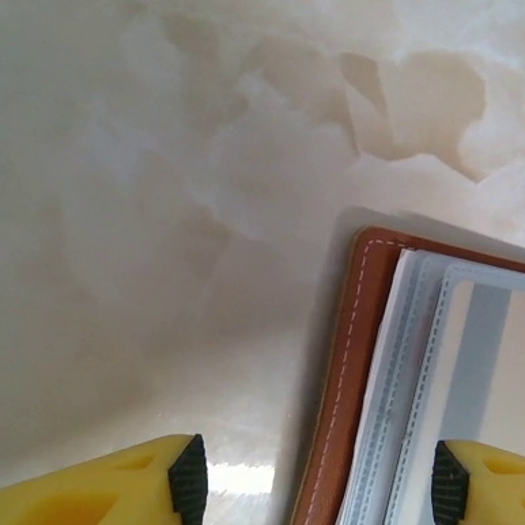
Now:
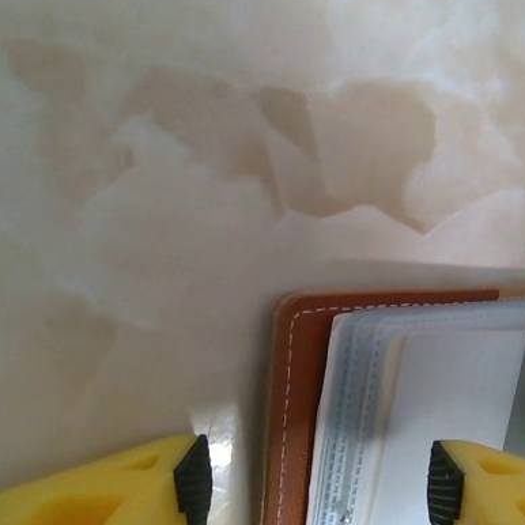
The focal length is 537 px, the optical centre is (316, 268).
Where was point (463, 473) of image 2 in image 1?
on the gripper
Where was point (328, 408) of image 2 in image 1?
[395, 319]
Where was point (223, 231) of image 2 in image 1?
[312, 166]
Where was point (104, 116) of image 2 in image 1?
[228, 71]
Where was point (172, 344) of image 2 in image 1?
[271, 254]
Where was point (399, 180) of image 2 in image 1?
[454, 134]
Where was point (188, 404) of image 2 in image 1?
[282, 306]
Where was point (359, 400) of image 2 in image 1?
[422, 315]
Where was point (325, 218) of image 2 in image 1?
[393, 162]
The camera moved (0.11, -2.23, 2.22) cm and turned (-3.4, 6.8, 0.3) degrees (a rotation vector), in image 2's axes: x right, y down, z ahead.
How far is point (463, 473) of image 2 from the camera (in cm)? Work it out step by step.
Same point in image 1: it moves with the camera, so can't triangulate
Estimated depth ≈ 7.5 cm
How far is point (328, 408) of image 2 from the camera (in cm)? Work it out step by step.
Same point in image 1: (395, 319)
Lens distortion: small
Without the rotation = (395, 319) rotated by (3.4, -6.8, -0.3) degrees = (331, 286)
Shift in y = 286 - 408 = -122 px
Pixels from centre = 286 - 268 = 18 px
Depth = (focal length × move down - pixels from centre × move ahead) / shift = (537 × (-2.23) - 18 × 2.22) / (-122) = (-1197.51 - 39.96) / (-122) = -1237.47 / (-122) = 10.1 cm
